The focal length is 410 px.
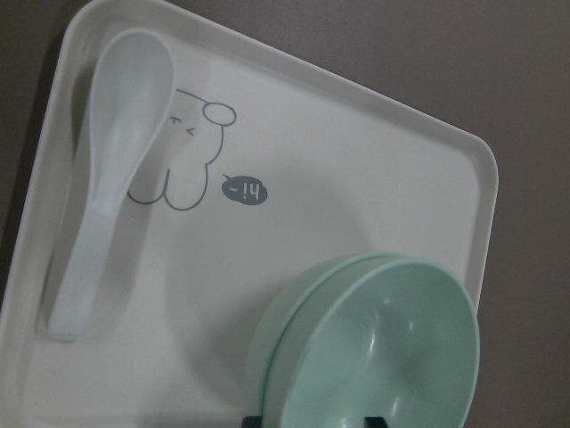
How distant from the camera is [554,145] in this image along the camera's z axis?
380 millimetres

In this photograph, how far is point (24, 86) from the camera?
0.611 feet

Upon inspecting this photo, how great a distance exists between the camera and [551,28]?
0.371m

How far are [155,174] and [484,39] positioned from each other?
0.917 ft

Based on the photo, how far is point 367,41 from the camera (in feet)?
0.905

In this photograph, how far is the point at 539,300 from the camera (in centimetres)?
37.8

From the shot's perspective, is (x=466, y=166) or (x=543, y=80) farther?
(x=543, y=80)

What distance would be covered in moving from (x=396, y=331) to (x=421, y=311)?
2.0cm

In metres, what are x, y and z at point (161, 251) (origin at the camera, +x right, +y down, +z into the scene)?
(-0.065, 0.018, 0.217)

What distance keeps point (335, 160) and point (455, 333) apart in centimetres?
12.4

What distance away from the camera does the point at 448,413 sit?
0.760 feet

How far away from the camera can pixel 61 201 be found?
18.9 cm

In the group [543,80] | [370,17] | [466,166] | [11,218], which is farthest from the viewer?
[543,80]

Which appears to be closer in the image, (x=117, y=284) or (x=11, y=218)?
(x=11, y=218)

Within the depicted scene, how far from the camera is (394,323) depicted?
0.799 ft

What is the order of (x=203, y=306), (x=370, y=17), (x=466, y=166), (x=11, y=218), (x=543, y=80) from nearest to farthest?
(x=11, y=218) < (x=203, y=306) < (x=370, y=17) < (x=466, y=166) < (x=543, y=80)

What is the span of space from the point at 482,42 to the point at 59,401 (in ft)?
1.222

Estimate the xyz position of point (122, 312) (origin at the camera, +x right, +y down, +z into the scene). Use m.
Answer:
(-0.082, 0.048, 0.209)

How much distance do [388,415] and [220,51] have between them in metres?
0.228

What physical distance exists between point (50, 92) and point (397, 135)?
8.33 inches

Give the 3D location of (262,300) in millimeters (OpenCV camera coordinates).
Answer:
(-14, 50, 246)

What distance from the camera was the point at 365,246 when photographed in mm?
281
